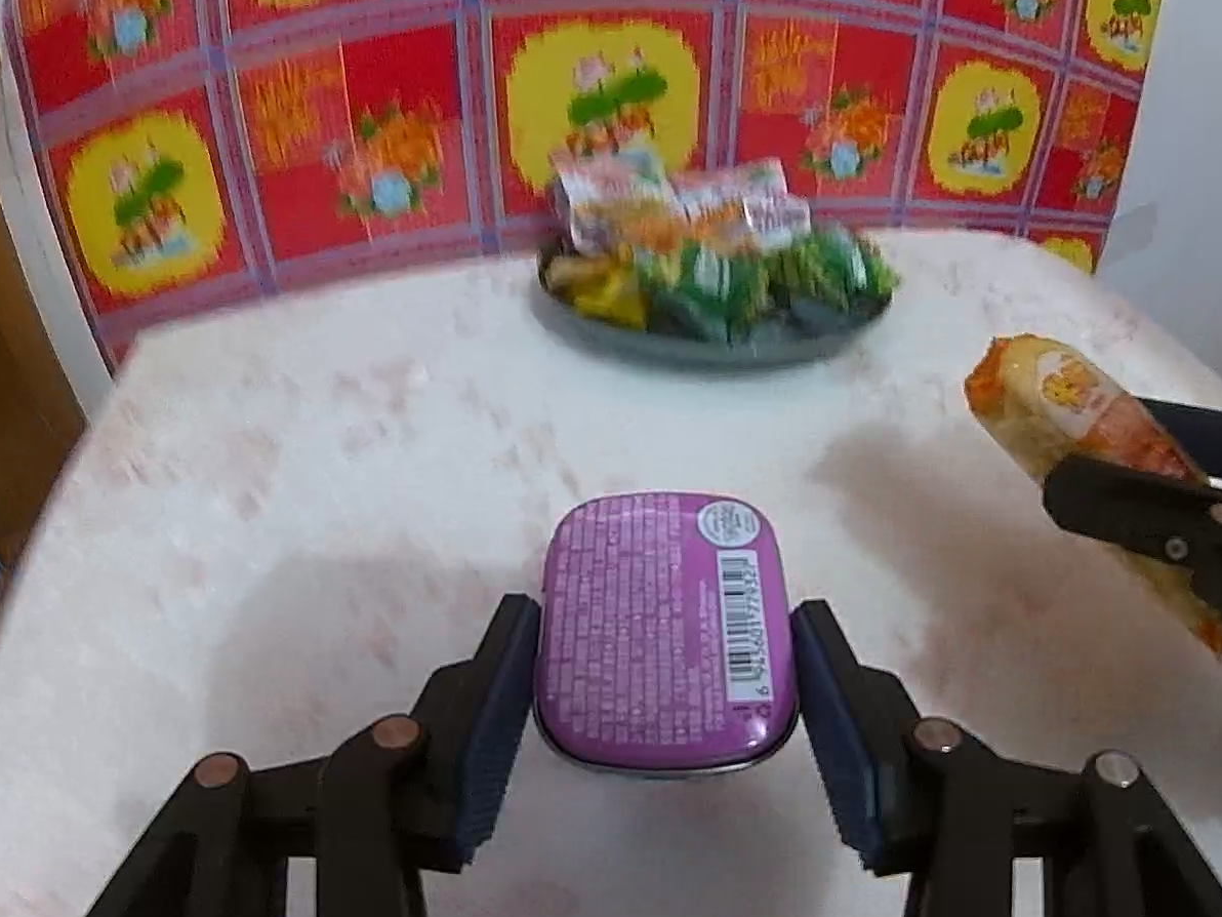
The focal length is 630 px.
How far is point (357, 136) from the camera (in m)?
0.293
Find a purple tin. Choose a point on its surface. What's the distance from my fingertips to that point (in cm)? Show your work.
Where the fingertips would meet: at (659, 611), depth ≈ 13.1 cm
Purple tin: at (665, 654), depth ≈ 10.5 cm
Ahead = object depth - fingertip depth = 10.5 - 13.1 = -2.6 cm
Right of the fingertips ≈ 0.1 cm
Down from the fingertips ≈ 0.1 cm
Total distance = sqrt(ahead^2 + right^2 + down^2) = sqrt((-2.6)^2 + 0.1^2 + 0.1^2) = 2.6 cm
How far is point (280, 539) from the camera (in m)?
0.183
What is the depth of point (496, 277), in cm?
32.9
